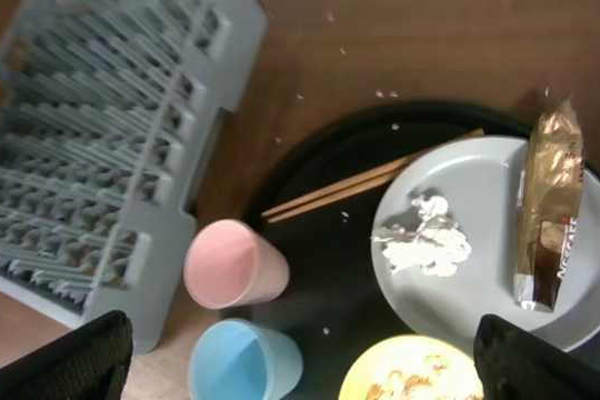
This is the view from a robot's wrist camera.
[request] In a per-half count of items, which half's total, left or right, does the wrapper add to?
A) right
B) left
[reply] A)
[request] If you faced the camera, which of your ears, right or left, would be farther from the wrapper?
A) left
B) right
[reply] B)
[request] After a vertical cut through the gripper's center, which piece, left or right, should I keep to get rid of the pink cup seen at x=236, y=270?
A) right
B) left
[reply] A)
